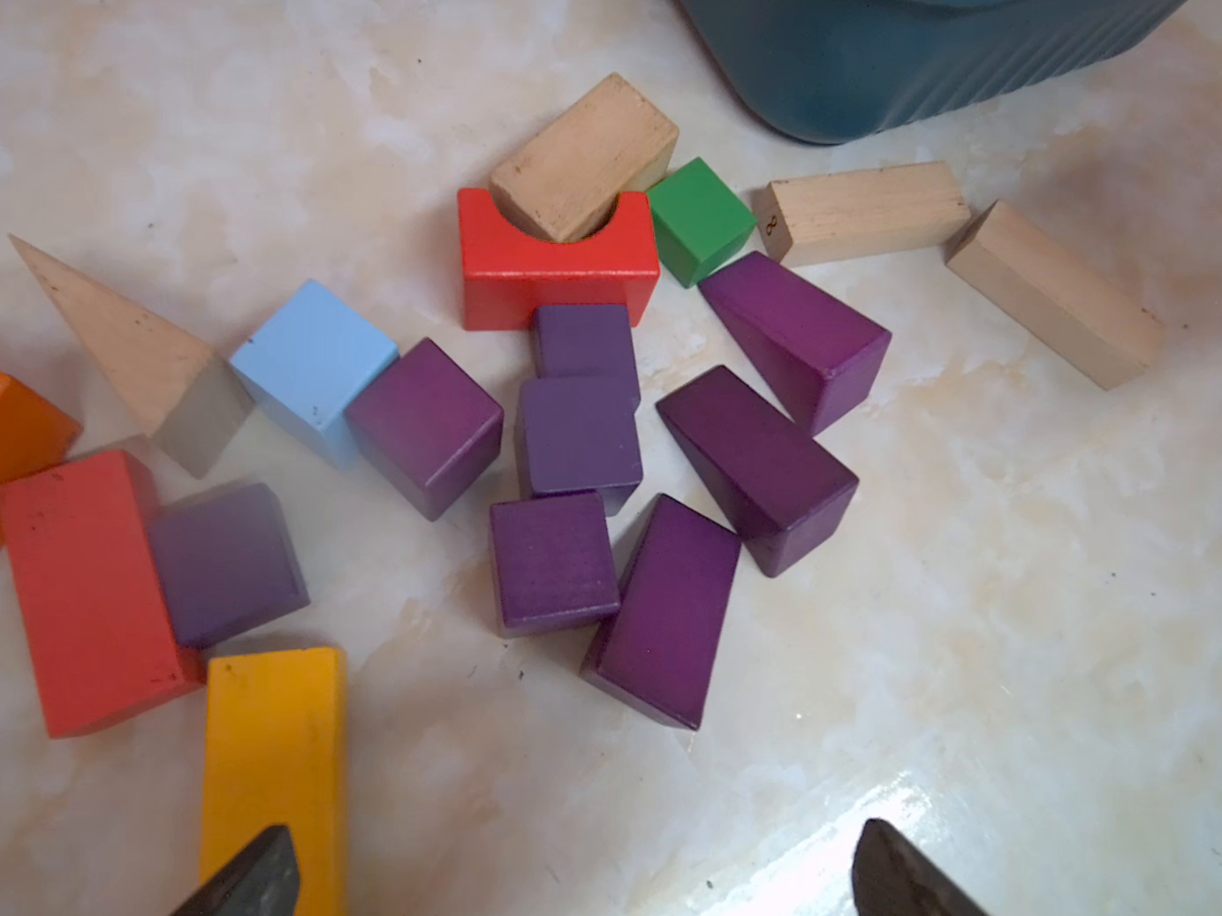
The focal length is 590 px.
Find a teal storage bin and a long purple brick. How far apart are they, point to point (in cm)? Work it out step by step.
Teal storage bin: pixel (840, 66), depth ≈ 19.7 cm
Long purple brick: pixel (811, 342), depth ≈ 18.7 cm
Offset in the image plane ≈ 8.9 cm
Depth offset = 19.7 - 18.7 = 1.0 cm
Distance = √(offset in the image plane² + depth offset²) = √(8.9² + 1.0²) = 9.0 cm
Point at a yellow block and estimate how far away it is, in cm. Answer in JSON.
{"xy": [275, 695], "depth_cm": 14.1}
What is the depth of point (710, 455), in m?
0.182
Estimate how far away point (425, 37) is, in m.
0.221
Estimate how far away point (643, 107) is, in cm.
18.9
